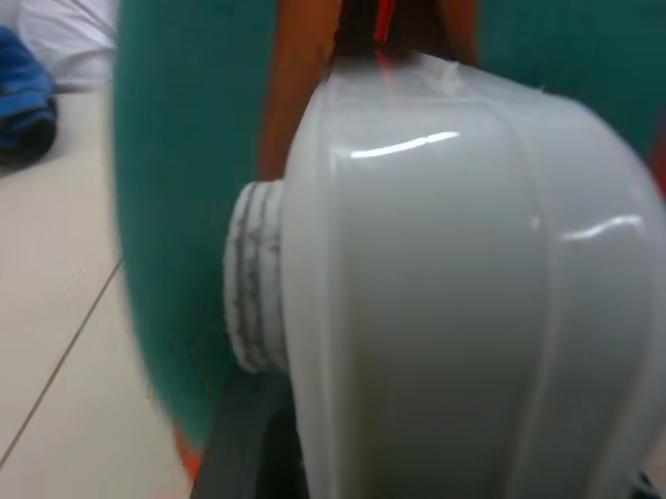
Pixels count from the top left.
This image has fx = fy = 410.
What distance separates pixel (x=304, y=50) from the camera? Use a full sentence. The distance from the camera to pixel (x=304, y=50) is 7 centimetres.
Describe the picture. A blurry close-up shows a shiny white object with a ridged round part on its side, in front of curved teal and orange pieces, with a pale surface behind.
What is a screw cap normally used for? Closing a container
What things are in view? A glossy white object with a ridged round part, blurry teal and orange pieces around it, a pale surface with a dark line, and something blue and white in the top left corner.
